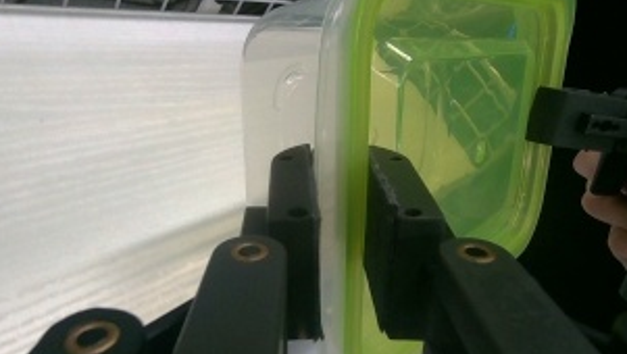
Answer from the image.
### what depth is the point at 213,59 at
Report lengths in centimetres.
The point at 213,59 sits about 25.5 cm away.

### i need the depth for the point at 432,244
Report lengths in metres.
About 0.082 m.

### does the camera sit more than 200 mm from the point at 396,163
nope

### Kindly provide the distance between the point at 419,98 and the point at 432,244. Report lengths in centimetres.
approx 11.0 cm

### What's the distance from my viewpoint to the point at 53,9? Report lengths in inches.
8.2 in or so.

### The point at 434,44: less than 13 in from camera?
yep

